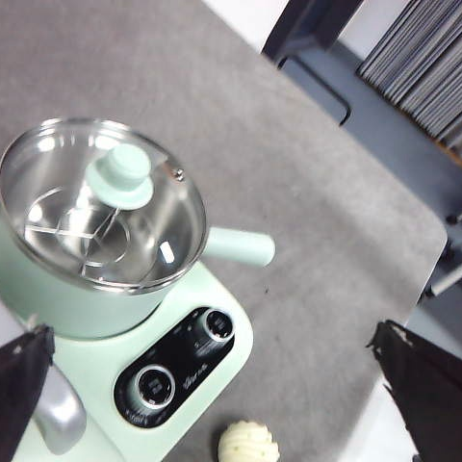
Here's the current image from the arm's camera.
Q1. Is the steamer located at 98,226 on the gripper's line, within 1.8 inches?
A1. No

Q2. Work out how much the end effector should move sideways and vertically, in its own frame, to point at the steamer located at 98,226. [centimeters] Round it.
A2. In the tool frame, pointing the fingers straight at the steamer located at 98,226 calls for a shift of 10 centimeters left and 5 centimeters down.

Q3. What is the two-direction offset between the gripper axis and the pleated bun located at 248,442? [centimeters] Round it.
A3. Move the gripper 3 centimeters right and 24 centimeters down.

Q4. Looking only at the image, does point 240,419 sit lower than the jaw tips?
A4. Yes.

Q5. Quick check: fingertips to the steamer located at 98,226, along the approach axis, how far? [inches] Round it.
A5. Estimated 9 inches.

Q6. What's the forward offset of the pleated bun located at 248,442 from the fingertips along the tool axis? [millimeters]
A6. Estimated 194 millimeters.

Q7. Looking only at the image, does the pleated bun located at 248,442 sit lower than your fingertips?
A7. Yes.

